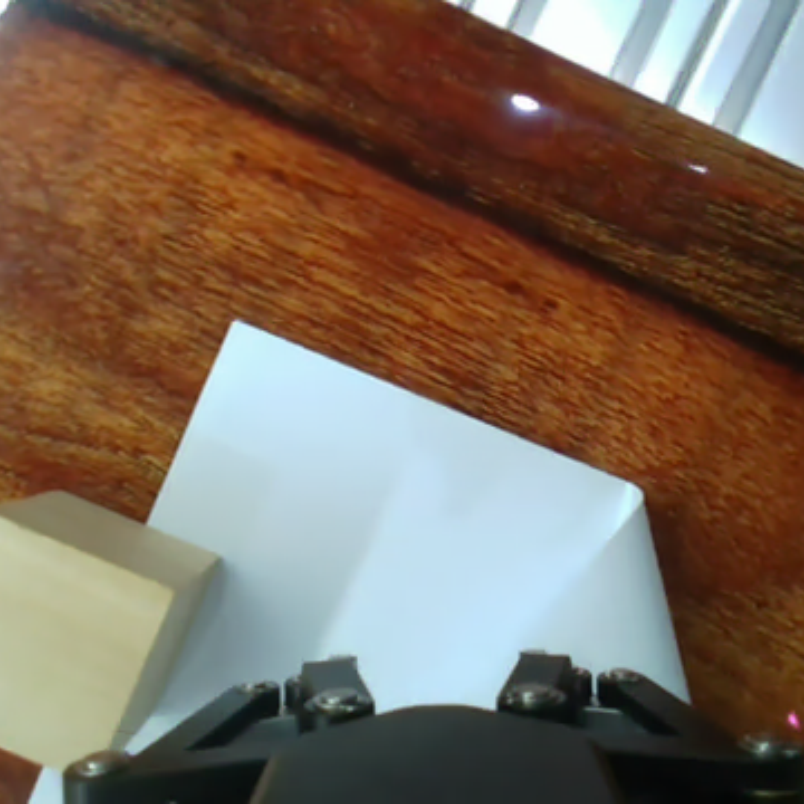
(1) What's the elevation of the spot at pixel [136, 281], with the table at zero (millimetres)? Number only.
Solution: 0
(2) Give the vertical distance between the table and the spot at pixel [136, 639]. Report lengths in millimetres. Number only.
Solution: 59
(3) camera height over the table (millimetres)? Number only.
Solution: 346
